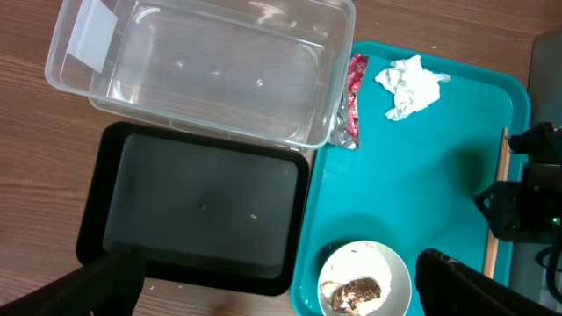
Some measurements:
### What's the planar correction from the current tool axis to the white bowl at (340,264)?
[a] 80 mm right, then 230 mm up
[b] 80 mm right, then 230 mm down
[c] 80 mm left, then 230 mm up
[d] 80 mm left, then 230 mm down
[b] 80 mm right, then 230 mm down

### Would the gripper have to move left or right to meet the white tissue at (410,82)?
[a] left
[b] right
[b] right

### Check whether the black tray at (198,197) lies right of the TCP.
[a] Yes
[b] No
[b] No

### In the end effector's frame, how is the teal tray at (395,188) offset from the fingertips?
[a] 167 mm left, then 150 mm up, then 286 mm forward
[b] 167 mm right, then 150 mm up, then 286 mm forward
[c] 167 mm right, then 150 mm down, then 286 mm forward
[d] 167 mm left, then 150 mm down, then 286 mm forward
[c] 167 mm right, then 150 mm down, then 286 mm forward

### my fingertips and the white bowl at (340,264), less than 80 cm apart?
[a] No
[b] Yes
[b] Yes

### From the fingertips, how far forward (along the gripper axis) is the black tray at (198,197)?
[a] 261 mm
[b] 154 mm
[a] 261 mm

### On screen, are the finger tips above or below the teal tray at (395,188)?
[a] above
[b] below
[b] below

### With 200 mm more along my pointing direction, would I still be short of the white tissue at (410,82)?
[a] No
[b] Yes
[b] Yes

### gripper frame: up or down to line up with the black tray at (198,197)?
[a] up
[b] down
[b] down

